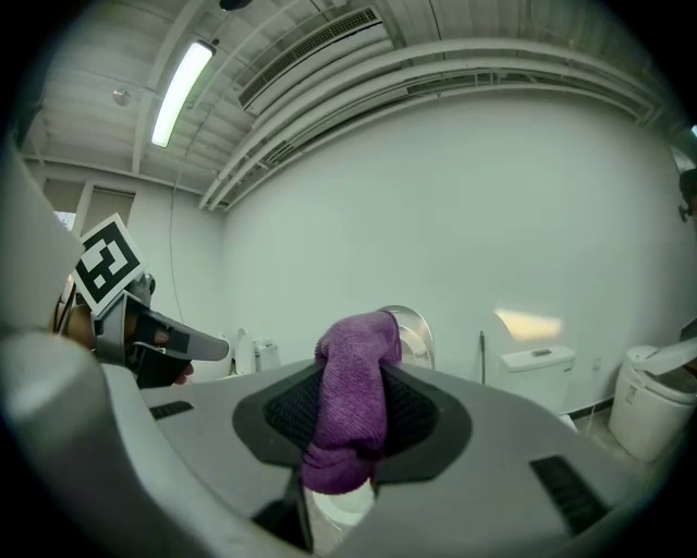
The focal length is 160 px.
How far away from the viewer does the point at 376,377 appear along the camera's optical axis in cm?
9.1

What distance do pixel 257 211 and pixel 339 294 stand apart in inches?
67.46

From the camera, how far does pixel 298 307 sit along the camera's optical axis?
58.87 inches

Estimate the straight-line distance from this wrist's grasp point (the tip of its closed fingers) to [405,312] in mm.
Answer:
710

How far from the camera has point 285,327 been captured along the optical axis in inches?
61.90

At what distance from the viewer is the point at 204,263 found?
2170 millimetres

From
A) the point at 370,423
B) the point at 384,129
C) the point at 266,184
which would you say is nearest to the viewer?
the point at 370,423

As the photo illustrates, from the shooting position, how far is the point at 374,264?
1.167 m

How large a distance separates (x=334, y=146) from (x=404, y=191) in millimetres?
965

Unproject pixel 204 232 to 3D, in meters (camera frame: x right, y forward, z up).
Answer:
(-2.535, 2.202, 0.798)

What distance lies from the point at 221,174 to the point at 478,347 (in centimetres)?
310.8

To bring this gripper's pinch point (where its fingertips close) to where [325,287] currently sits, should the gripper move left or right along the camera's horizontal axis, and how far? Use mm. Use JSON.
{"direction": "left", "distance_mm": 222}

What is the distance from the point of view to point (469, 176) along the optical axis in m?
0.862

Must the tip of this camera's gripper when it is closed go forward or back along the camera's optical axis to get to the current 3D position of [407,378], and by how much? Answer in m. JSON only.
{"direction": "back", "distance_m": 0.028}

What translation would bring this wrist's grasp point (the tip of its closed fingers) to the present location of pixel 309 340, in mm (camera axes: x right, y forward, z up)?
(-380, 1311, -502)

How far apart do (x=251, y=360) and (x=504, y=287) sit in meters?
1.730

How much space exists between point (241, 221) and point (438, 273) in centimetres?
271.0

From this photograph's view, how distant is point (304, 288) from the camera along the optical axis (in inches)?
57.95

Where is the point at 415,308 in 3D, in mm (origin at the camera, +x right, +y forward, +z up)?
(403, 1010, -190)

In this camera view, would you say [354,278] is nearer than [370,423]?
No

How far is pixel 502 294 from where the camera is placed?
765 millimetres

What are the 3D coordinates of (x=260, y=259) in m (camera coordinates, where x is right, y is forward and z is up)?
(-1.112, 1.842, 0.235)

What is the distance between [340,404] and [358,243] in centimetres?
120.2

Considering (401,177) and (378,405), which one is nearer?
(378,405)

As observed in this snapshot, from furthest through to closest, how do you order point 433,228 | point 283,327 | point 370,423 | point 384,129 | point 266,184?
point 266,184 → point 283,327 → point 384,129 → point 433,228 → point 370,423

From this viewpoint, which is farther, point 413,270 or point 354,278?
point 354,278

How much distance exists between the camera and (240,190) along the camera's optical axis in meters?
2.217
